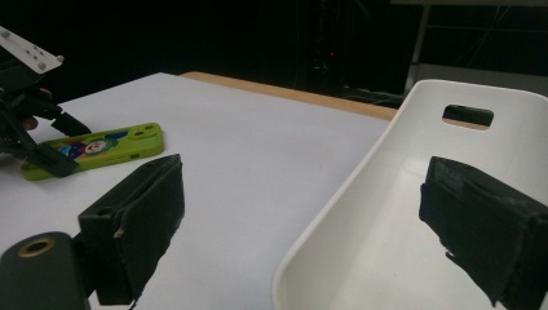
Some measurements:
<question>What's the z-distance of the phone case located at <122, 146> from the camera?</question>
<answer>about 34.7 cm</answer>
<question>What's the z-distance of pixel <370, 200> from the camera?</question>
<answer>about 19.7 cm</answer>
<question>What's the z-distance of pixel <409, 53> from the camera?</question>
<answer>about 192.4 cm</answer>
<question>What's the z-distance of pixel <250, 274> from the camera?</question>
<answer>about 20.4 cm</answer>
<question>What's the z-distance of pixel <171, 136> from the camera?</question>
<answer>about 39.0 cm</answer>
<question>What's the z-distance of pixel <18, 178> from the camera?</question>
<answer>about 31.3 cm</answer>
